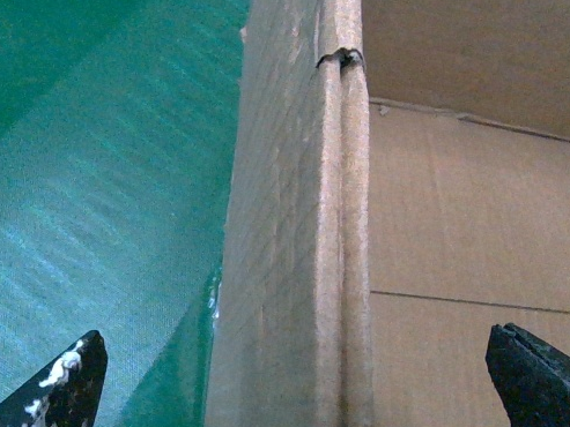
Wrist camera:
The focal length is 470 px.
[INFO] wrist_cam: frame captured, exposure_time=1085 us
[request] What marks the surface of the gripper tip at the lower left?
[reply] It is dark with pale, whitish speckles and worn-looking patches.
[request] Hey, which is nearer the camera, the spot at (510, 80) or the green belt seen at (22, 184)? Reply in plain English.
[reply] The green belt seen at (22, 184) is closest.
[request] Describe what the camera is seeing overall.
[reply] A brown, cardboard-like object with a long vertical edge takes up the middle and right of the view. To its left is a smooth green surface. Dark gripper tips show at the lower left and right edges of the photo.
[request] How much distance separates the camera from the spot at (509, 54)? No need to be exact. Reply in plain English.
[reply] Close to 31cm.
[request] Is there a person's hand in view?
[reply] No, there is no hand in view.
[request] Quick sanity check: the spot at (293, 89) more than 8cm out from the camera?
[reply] yep
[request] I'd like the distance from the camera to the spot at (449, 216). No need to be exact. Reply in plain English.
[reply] About 32cm from the camera.
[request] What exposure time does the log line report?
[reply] The log line reports an exposure time of 1085 us.
